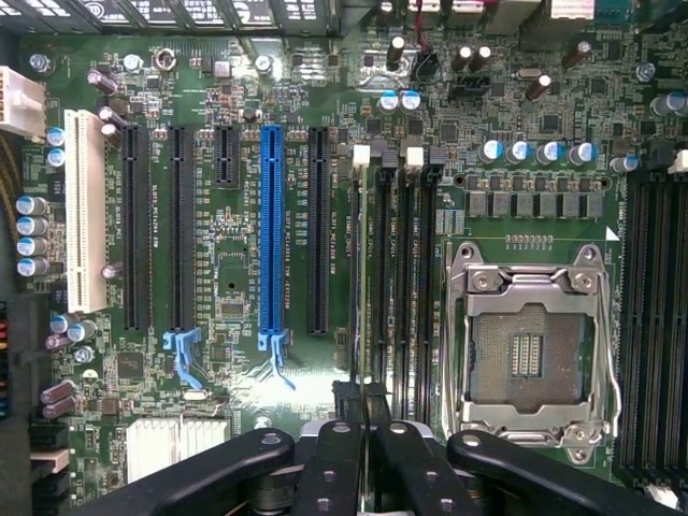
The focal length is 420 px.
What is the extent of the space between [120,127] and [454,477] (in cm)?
18.6

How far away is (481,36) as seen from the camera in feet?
0.612

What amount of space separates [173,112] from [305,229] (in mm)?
79

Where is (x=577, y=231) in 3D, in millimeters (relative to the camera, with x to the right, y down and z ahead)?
(107, -14, 191)

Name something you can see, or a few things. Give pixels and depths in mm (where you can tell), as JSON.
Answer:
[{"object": "processor socket", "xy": [528, 349], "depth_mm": 192}, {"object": "ram", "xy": [363, 280]}, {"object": "green board", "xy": [231, 290], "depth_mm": 193}]

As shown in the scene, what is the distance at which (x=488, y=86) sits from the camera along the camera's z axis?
179 millimetres

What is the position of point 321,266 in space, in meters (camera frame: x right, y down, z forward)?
(-0.009, 0.001, 0.190)

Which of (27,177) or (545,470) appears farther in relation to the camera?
(27,177)

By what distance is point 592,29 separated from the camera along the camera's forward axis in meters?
0.187

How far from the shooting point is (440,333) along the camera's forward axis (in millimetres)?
193

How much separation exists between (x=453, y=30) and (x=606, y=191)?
0.100 m

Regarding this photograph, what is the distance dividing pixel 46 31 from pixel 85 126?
0.053m

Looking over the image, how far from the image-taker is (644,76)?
0.187 m

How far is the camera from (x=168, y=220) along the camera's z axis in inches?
7.50

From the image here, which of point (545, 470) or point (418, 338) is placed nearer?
point (545, 470)

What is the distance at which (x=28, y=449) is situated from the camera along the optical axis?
0.172 m

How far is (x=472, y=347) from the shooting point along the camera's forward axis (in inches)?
7.52
